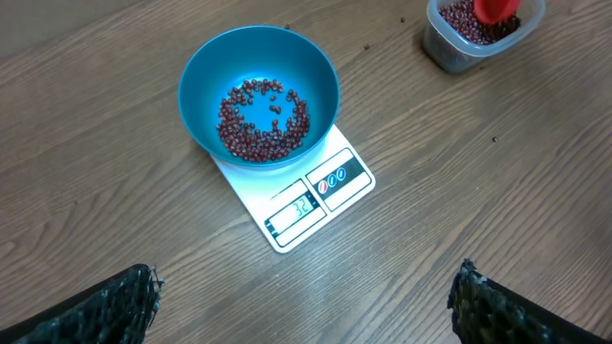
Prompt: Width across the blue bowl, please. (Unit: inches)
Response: Best guess: 6.6 inches.

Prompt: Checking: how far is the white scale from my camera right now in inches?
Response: Roughly 14.8 inches.

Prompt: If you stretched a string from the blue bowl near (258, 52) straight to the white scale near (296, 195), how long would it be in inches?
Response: My estimate is 7.0 inches.

